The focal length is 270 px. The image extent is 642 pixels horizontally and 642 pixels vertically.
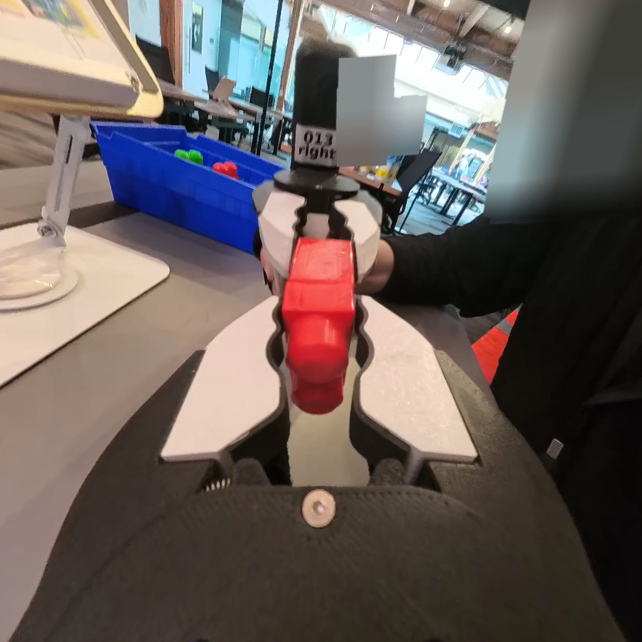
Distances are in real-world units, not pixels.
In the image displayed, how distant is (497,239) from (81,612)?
458 millimetres

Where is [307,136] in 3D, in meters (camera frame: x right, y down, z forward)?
(-0.011, -0.151, 0.221)

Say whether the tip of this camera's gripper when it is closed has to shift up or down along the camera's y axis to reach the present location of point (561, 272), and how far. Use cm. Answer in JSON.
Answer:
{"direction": "up", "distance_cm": 4.1}

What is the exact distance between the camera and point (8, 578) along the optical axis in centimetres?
12.4

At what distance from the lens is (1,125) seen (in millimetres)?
2464

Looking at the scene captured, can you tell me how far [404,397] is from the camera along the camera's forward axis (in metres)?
0.075

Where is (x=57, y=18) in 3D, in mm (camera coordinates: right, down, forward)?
(-197, -226, 201)

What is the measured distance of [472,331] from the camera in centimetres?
211.9

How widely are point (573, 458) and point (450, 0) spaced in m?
7.002

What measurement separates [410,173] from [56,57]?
239.8cm

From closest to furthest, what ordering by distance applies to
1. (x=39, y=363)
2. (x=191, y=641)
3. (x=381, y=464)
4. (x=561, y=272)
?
(x=191, y=641)
(x=381, y=464)
(x=39, y=363)
(x=561, y=272)

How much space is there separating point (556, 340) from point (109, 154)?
60.4 centimetres

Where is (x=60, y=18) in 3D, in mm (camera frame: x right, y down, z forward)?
(-197, -229, 203)

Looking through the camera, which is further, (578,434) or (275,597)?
(578,434)

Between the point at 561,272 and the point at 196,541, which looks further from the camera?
the point at 561,272

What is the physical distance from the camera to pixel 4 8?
17.1 cm

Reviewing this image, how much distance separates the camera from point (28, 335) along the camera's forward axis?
21.2 cm

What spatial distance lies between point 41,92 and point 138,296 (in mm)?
164

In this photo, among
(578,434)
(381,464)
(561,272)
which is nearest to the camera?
(381,464)

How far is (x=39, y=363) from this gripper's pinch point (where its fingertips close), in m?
0.222

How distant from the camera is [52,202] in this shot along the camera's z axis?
27.1cm

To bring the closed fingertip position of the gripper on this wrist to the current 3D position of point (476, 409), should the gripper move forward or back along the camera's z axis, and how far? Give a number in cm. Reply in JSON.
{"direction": "back", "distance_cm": 7.1}

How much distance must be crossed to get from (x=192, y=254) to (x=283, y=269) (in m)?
0.292

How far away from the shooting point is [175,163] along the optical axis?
1.195 ft

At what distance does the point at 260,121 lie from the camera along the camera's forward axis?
357.6 centimetres

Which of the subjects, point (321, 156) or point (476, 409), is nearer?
point (476, 409)

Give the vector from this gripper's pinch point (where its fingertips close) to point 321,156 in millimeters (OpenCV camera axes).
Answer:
(1, -132, 91)
